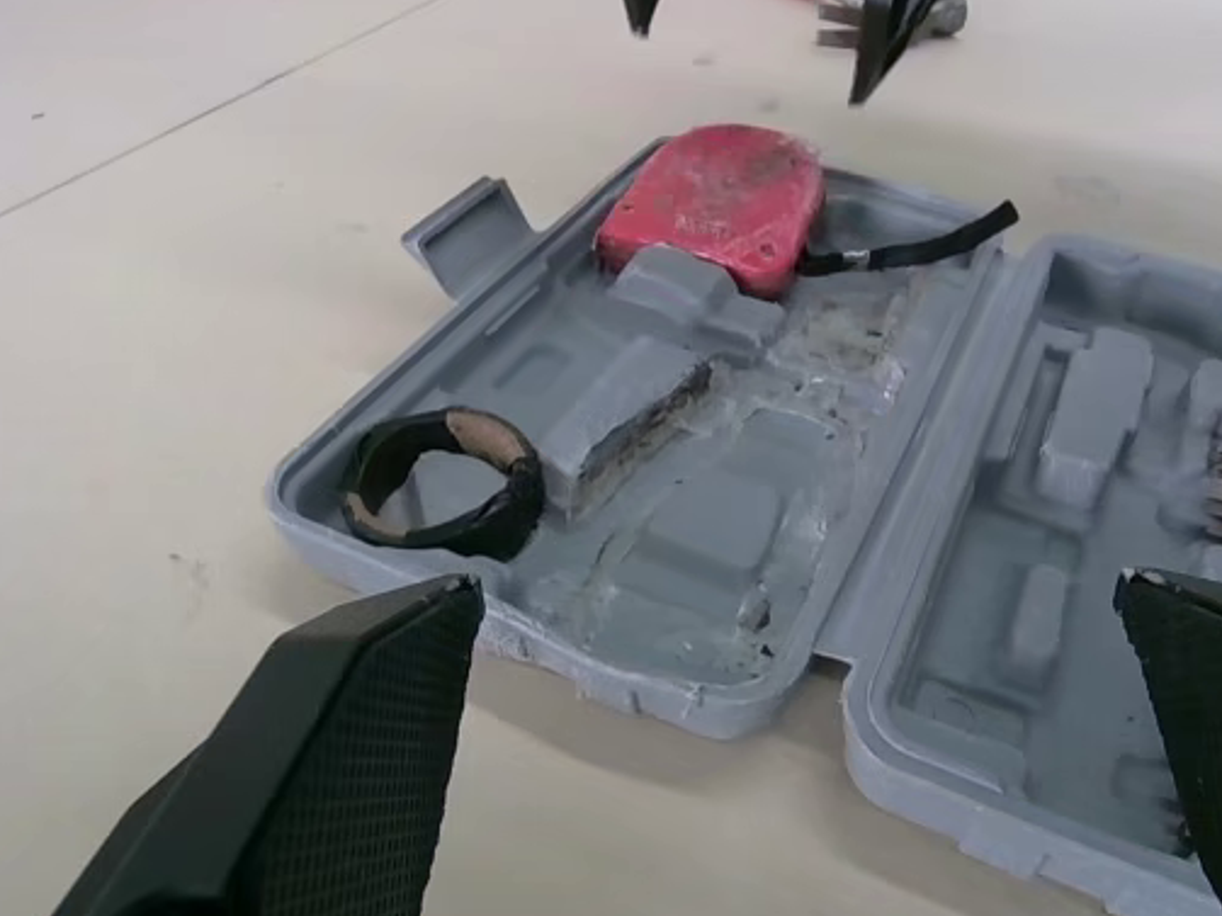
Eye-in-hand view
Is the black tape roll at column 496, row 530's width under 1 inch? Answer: No
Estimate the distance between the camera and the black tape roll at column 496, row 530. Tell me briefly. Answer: Close to 8.1 inches.
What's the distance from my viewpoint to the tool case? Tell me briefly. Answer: About 8.7 inches from the camera.
